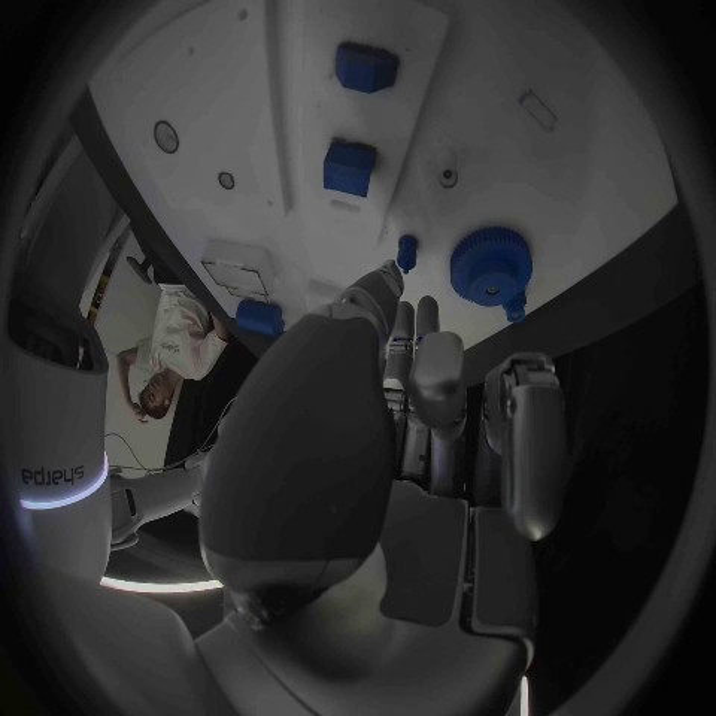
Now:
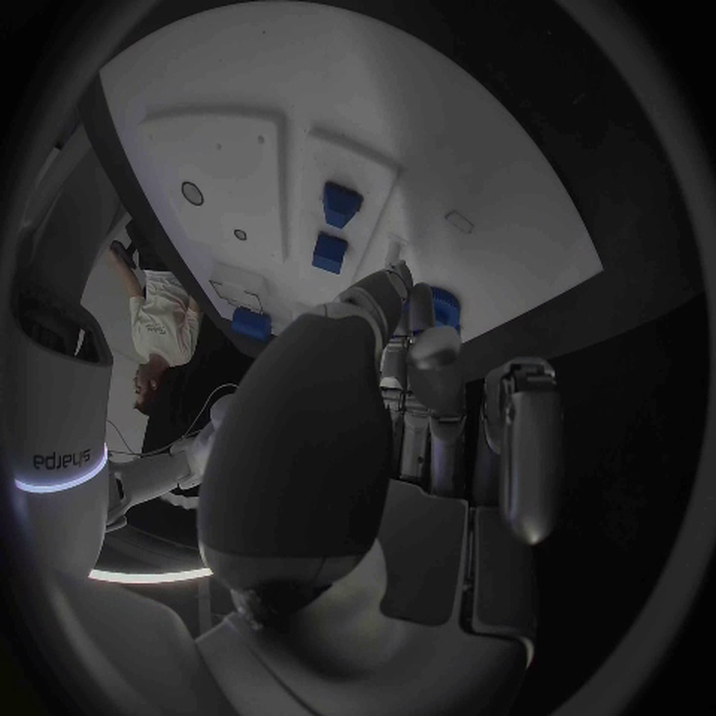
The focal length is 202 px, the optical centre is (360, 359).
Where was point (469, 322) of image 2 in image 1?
[537, 284]
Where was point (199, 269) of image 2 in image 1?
[194, 256]
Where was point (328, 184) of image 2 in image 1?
[343, 46]
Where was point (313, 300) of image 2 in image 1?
[331, 273]
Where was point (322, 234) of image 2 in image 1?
[337, 142]
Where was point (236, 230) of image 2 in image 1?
[220, 174]
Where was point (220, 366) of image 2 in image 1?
[241, 377]
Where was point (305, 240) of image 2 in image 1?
[312, 163]
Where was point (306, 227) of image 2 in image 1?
[312, 136]
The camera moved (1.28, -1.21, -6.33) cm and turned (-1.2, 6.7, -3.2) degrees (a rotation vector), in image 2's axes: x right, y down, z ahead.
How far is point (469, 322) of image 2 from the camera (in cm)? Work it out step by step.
Match in image 1: (537, 284)
Lens distortion: too large to triangulate
Estimated depth ≈ 20.2 cm
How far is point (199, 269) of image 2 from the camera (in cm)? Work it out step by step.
Match in image 1: (194, 256)
Lens distortion: too large to triangulate
Estimated depth ≈ 21.5 cm
